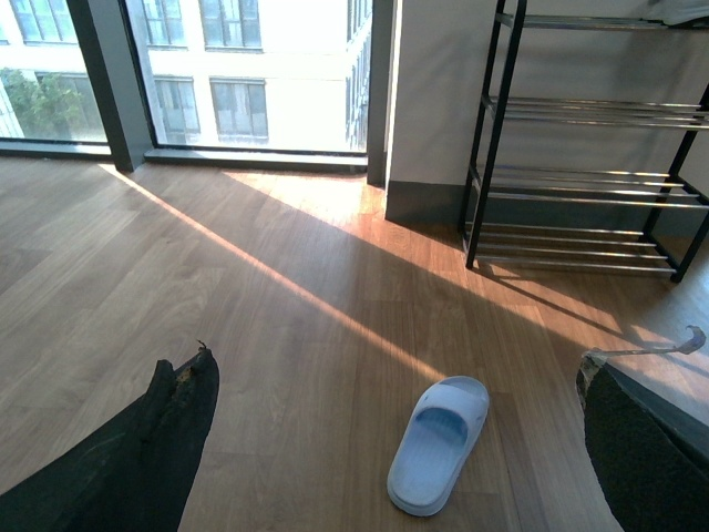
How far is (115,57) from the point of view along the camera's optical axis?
4.730 feet

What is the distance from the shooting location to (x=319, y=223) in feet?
4.015

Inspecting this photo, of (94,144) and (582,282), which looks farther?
(94,144)

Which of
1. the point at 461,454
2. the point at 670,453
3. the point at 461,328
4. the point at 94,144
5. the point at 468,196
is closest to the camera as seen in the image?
the point at 670,453

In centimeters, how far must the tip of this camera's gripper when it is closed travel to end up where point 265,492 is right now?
57.0

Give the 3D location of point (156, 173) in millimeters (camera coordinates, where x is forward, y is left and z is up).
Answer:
(1539, 692, 345)

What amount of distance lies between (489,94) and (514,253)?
39.8cm

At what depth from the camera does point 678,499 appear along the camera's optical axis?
71 millimetres

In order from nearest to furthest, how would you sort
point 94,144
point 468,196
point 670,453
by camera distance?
1. point 670,453
2. point 468,196
3. point 94,144

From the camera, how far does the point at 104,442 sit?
69mm

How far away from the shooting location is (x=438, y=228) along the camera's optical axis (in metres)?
1.203

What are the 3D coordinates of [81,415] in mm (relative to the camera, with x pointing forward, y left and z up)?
(678, 423, -222)

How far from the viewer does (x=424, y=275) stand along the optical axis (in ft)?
3.290

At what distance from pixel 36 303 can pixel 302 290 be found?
0.554m

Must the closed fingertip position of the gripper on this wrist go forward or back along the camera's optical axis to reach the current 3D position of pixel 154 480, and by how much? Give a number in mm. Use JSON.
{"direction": "back", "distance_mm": 28}

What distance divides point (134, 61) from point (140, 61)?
0.018 meters

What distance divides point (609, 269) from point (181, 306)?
968 mm

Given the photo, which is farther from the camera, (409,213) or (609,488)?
(409,213)

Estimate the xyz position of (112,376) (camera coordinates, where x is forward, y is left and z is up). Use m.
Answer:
(0.745, 0.411, -0.177)

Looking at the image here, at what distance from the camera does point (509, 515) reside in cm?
56.1

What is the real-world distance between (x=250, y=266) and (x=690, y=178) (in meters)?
1.180

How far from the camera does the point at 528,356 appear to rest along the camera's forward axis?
2.575ft

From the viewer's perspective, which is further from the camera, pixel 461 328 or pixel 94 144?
pixel 94 144

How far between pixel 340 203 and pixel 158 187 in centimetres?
60.6

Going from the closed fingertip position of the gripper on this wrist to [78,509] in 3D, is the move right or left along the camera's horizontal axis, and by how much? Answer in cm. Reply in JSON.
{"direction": "left", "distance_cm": 4.5}

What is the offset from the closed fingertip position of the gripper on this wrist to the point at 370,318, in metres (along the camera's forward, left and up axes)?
(0.768, -0.023, -0.070)

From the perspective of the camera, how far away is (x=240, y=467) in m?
0.615
